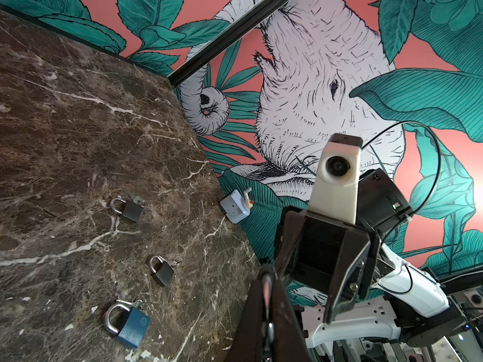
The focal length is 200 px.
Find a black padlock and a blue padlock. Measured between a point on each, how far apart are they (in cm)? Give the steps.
Black padlock: pixel (163, 273), depth ≈ 36.5 cm
Blue padlock: pixel (129, 335), depth ≈ 27.9 cm
Gap in the image plane ≈ 4.0 cm
Depth gap = 36.5 - 27.9 = 8.6 cm
Total distance = √(gap in the image plane² + depth gap²) = √(4.0² + 8.6²) = 9.5 cm
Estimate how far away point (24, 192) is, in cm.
25.5
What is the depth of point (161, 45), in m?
0.606
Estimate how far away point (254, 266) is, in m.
0.681
